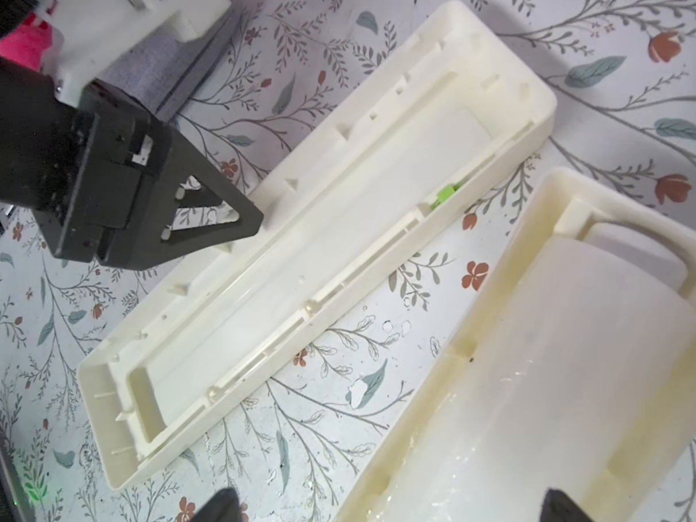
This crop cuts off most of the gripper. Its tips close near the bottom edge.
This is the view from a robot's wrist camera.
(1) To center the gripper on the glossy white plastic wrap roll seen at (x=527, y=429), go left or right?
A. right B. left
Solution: A
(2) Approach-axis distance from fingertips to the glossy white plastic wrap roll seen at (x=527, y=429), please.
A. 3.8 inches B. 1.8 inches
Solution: B
